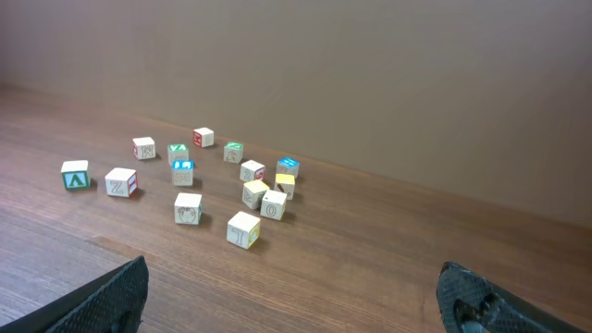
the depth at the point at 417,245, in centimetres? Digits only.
42.2
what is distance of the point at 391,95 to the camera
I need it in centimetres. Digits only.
55.5
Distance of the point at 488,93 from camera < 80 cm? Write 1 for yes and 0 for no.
1
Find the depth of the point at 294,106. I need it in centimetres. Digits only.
61.5
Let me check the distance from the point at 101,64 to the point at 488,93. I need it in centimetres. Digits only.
82.2
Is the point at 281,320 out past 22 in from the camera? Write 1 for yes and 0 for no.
0
